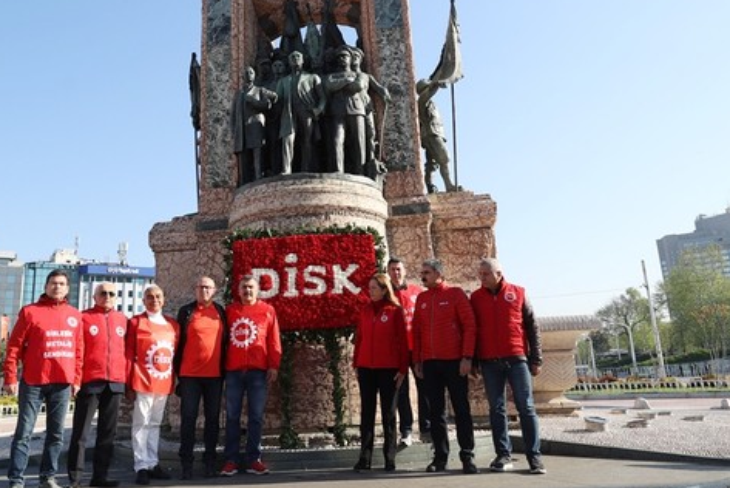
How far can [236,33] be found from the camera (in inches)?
452

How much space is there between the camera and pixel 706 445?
6.89 meters

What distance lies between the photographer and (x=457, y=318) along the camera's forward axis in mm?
5695

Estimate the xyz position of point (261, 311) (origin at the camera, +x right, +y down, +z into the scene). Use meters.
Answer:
(-0.98, 0.62, 5.96)

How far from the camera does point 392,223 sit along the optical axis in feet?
33.0

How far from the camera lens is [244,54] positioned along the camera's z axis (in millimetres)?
11614

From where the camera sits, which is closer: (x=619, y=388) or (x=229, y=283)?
(x=229, y=283)

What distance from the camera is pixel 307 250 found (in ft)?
24.9

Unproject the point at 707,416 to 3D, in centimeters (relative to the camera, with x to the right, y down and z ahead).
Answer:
(570, 285, 1142)

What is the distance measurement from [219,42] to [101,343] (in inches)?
301

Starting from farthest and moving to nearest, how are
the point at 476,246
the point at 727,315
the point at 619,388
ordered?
the point at 727,315
the point at 619,388
the point at 476,246

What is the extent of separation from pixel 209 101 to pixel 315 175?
3.82m

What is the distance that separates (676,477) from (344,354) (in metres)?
3.77

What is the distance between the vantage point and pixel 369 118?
398 inches

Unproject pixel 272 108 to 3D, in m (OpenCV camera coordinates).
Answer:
(-1.50, -2.18, 10.07)

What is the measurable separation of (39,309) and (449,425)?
552 centimetres

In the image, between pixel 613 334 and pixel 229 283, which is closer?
pixel 229 283

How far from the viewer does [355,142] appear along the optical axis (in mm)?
9904

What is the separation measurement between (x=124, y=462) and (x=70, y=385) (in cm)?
249

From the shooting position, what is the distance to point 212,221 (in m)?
10.4

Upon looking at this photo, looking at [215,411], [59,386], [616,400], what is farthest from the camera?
[616,400]

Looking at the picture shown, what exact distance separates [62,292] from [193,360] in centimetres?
130

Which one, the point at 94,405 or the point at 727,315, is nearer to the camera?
the point at 94,405
